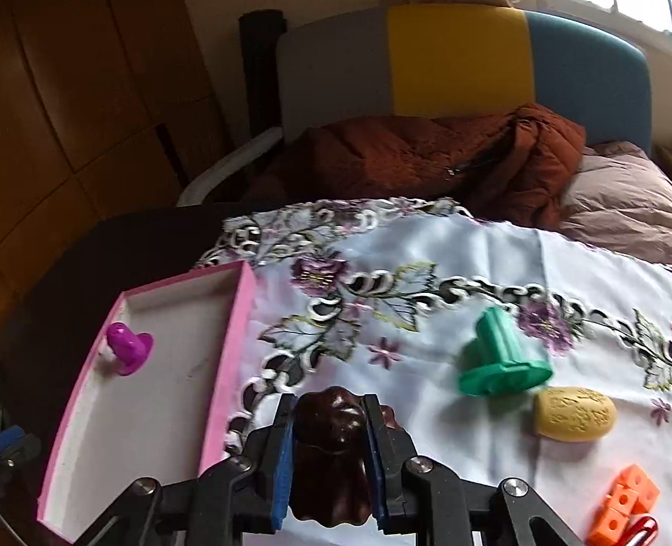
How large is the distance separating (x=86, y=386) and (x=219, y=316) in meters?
0.18

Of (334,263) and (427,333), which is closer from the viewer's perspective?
(427,333)

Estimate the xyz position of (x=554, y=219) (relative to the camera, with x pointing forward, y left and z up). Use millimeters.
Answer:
(457, -380, 108)

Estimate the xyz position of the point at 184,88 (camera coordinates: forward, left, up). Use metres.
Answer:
(1.097, 0.632, 0.828)

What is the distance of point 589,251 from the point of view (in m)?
0.30

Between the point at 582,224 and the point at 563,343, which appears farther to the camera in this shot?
the point at 582,224

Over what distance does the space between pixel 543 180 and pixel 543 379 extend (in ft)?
1.41

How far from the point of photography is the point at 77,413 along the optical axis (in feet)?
0.73

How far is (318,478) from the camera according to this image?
0.09m

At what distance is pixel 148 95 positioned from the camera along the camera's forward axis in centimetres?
94.5

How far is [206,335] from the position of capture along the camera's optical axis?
291mm

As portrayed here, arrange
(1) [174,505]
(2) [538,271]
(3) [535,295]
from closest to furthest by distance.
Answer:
(1) [174,505]
(3) [535,295]
(2) [538,271]

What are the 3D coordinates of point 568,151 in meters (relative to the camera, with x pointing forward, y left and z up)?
(0.463, -0.444, 0.254)

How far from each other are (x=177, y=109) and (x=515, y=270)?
1352 millimetres

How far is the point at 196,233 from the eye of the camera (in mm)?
478

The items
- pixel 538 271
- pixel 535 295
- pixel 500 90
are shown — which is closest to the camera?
pixel 535 295

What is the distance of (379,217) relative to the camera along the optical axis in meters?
0.39

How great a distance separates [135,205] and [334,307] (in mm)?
1069

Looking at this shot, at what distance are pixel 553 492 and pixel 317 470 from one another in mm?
176

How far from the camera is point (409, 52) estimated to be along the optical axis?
692mm

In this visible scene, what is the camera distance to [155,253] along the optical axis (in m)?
0.47

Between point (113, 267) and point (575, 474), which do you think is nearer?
point (575, 474)

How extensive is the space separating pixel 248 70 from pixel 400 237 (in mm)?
1025
